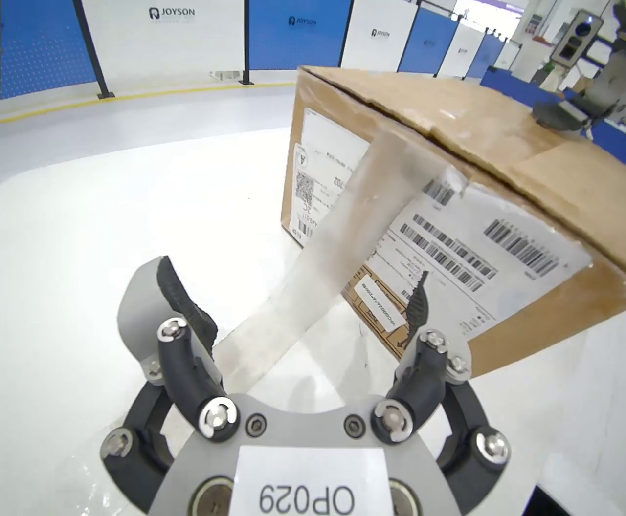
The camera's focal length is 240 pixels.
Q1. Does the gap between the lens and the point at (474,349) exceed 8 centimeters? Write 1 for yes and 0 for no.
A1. 1

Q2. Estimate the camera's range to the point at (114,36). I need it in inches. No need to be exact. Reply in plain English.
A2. Seen from the camera, the point at (114,36) lies at a depth of 66 inches.

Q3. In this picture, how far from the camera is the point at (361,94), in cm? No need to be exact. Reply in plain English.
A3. The camera sees the point at (361,94) at a depth of 14 centimeters.

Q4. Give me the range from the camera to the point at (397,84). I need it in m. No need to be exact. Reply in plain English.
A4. In this image, the depth of the point at (397,84) is roughly 0.19 meters.

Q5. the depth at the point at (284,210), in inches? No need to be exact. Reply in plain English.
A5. In this image, the depth of the point at (284,210) is roughly 11 inches.

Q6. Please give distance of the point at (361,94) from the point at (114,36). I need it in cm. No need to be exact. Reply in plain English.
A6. The point at (361,94) and the point at (114,36) sit about 278 centimeters from each other.

